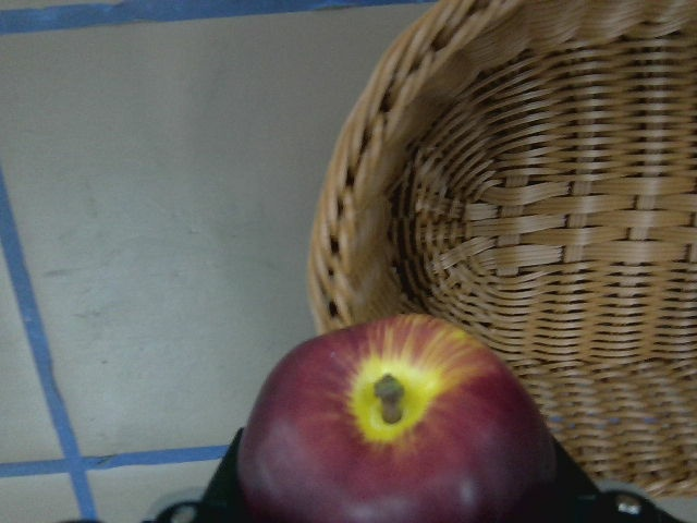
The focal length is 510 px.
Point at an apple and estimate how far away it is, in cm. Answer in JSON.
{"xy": [395, 420], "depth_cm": 11.0}
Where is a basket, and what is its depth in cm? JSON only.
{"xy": [509, 195], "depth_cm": 24.9}
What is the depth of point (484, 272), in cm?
26.3
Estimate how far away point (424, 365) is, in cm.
11.9
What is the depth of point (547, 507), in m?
0.11
